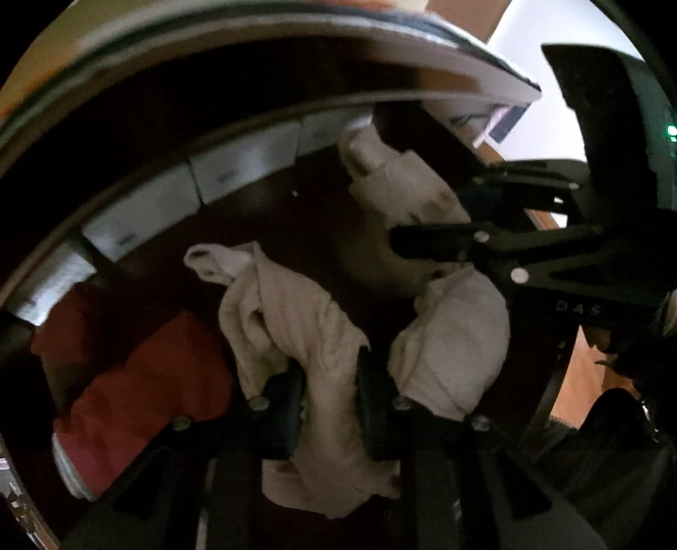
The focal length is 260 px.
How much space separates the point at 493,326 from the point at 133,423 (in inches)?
8.61

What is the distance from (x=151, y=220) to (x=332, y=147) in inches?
7.52

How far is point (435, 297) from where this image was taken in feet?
0.506

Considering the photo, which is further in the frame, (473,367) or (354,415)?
(473,367)

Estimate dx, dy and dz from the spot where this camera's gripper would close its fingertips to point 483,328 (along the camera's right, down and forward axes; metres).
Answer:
(0.093, -0.011, 0.006)

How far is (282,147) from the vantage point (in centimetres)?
20.6

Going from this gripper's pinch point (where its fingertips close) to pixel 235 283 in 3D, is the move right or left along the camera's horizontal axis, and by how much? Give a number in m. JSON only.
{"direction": "left", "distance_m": 0.044}

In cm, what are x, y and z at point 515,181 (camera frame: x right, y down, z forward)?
(10.9, -6.4, 11.5)

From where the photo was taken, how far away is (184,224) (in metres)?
0.182

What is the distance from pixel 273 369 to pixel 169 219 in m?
0.160

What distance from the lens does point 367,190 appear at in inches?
5.06

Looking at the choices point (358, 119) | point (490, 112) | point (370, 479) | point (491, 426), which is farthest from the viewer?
point (490, 112)

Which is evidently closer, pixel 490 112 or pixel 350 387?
pixel 350 387

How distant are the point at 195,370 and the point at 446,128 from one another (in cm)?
26.5

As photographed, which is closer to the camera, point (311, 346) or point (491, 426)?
point (491, 426)

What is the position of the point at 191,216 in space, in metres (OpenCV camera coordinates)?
(-0.115, -0.060, 0.186)

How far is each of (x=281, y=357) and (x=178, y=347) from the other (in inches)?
2.51

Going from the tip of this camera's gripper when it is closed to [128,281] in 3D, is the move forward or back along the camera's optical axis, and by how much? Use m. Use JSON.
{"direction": "forward", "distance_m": 0.024}

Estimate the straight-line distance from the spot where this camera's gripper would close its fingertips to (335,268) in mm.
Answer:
84

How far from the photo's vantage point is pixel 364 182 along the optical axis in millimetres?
126

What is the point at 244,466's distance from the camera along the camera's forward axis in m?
0.052

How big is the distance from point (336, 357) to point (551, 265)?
9.3cm

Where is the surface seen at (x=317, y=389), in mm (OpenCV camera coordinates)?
(-5, 37, 92)

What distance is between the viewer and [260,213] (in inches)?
7.89

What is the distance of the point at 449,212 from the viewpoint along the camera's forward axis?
11.9 centimetres

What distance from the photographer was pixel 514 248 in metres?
0.084

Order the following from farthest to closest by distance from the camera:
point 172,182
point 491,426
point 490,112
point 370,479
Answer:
point 490,112 > point 172,182 > point 370,479 > point 491,426
